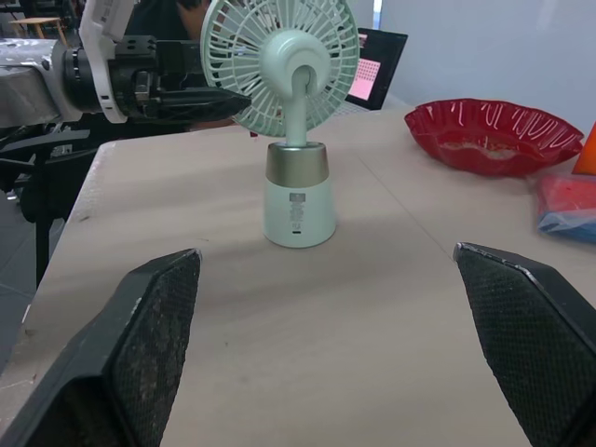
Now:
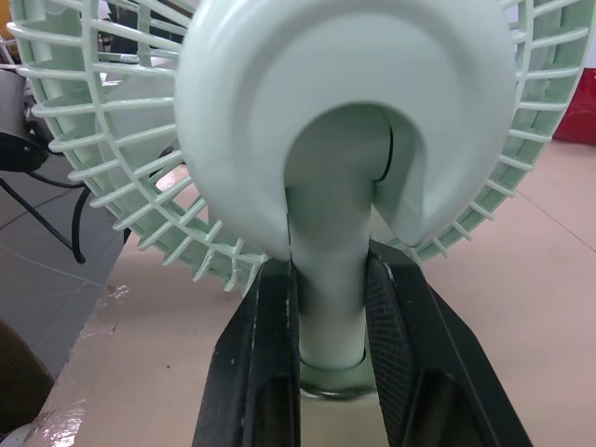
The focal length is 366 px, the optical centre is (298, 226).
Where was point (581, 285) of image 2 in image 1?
[453, 305]
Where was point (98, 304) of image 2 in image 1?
[16, 351]
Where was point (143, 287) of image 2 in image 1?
[66, 327]
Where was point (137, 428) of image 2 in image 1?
out of view
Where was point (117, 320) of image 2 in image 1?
[39, 367]
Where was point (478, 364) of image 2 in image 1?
on the gripper
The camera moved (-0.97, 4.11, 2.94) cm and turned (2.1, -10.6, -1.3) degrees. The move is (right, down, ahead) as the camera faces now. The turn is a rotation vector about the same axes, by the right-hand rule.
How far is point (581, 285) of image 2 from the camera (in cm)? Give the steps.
Match in image 1: (453, 305)
Lens distortion: small
With the camera's turn undone = (453, 305) rotated by (-2.1, 10.6, 1.3) degrees = (540, 333)
Parallax in y = 333 − 285 = 48 px
Pixels from centre = 333 − 226 = 107 px
Depth = (focal length × move down − pixels from centre × move ahead) ÷ parallax = (366 × 4.11 − 107 × 2.94) ÷ 48 = (1504.26 − 314.58) ÷ 48 = 1189.68 ÷ 48 = 24.8 cm
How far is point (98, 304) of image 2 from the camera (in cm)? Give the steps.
Match in image 1: (16, 351)
Lens distortion: small
With the camera's turn undone = (16, 351) rotated by (-2.1, 10.6, 1.3) degrees = (106, 346)
Parallax in y = 346 − 304 = 42 px
Pixels from centre = 346 − 226 = 120 px
Depth = (focal length × move down − pixels from centre × move ahead) ÷ parallax = (366 × 4.11 − 120 × 2.94) ÷ 42 = (1504.26 − 352.8) ÷ 42 = 1151.46 ÷ 42 = 27.4 cm
